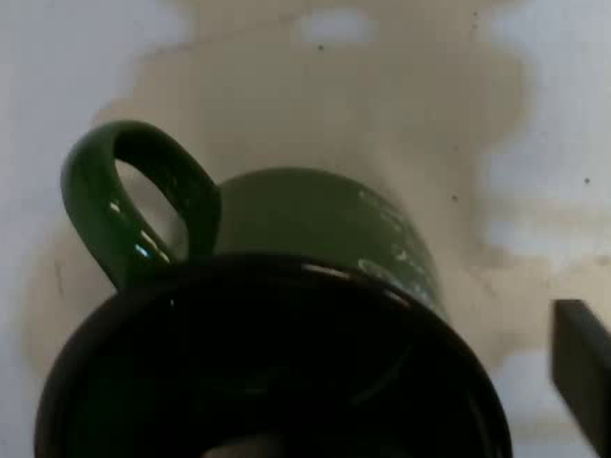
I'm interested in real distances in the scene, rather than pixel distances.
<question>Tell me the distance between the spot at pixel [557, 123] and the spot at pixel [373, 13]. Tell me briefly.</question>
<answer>Best guess: 2.2 inches.</answer>
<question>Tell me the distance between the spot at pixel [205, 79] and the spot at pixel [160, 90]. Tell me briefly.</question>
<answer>Best guess: 0.5 inches.</answer>
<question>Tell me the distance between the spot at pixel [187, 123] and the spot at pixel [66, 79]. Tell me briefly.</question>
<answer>Best guess: 1.3 inches.</answer>
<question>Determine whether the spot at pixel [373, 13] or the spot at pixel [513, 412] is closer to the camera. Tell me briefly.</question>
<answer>The spot at pixel [373, 13], by the look of it.</answer>
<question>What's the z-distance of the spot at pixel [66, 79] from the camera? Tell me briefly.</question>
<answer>It's roughly 8.7 inches from the lens.</answer>
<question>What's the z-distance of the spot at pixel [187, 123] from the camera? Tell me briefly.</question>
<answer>Close to 8.8 inches.</answer>
